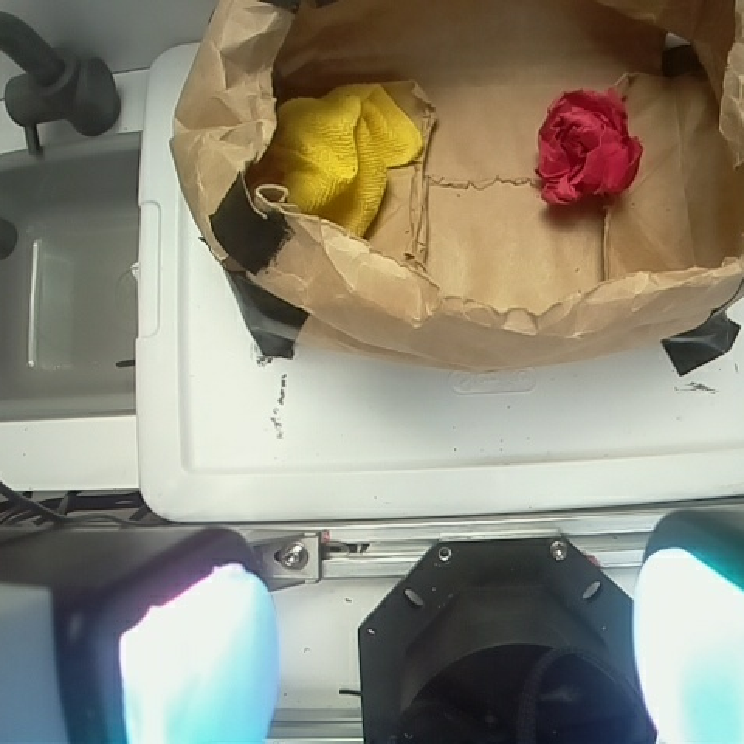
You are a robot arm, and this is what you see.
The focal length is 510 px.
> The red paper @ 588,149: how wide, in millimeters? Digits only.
49
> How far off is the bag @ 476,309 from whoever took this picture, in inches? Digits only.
6.5
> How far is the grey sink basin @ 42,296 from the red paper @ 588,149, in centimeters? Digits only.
35.3
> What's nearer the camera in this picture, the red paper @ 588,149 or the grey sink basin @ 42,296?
red paper
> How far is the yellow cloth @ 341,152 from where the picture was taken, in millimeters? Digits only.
255
